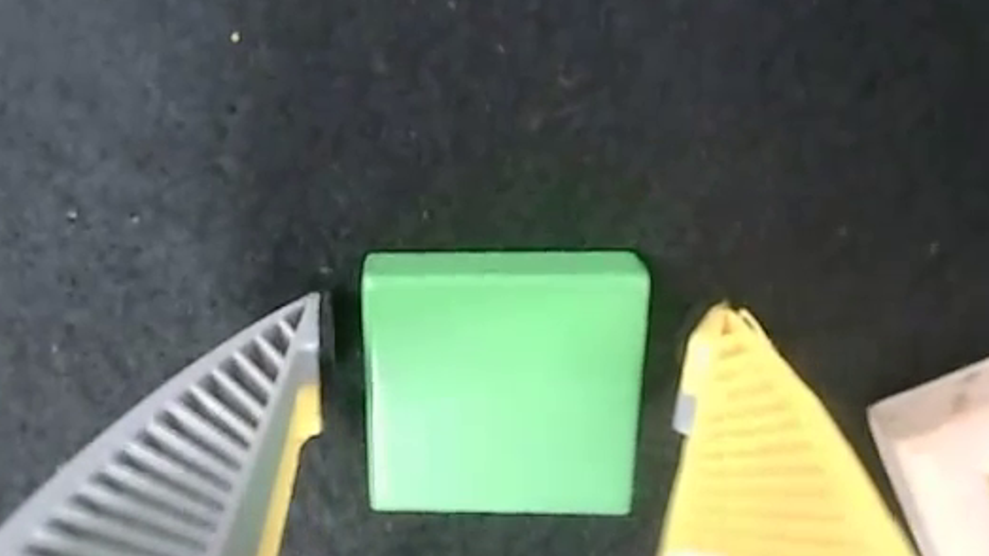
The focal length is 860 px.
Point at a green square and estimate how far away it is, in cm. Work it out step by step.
Pixel: (503, 381)
Opposite edges: (365, 383), (641, 383)
Apparent size = 641 - 365 = 276 px
True size ~ 3.6 cm
Distance from the camera = focal length * true size / apparent size = 860 * 3.6 / 276 = 11.2 cm
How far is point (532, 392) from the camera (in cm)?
11.5
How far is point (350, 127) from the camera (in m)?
0.110
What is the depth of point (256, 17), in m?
0.106
